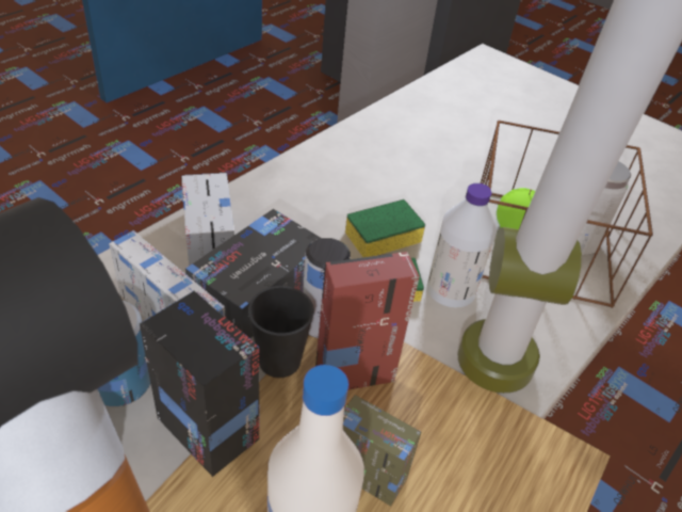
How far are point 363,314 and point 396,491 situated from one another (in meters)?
0.18

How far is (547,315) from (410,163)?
37.0 centimetres

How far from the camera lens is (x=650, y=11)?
1.559 ft

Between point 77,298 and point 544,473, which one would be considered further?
point 544,473

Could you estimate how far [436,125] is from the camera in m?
1.26

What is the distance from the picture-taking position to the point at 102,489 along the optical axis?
270 millimetres

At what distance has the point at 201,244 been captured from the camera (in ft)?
2.97

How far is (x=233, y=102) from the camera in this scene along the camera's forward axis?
8.231 feet

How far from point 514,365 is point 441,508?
0.20 meters

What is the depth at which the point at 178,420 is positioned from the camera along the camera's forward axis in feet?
2.33

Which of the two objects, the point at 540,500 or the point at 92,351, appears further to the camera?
the point at 540,500

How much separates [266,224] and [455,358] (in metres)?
0.31

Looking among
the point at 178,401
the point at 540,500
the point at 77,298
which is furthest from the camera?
the point at 540,500

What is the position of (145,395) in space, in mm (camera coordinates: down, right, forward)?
(163, -230, 788)

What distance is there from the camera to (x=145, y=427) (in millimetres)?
758

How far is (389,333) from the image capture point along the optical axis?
0.76 meters

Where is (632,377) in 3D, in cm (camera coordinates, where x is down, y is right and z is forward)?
(30.7, 74.0, 173.4)
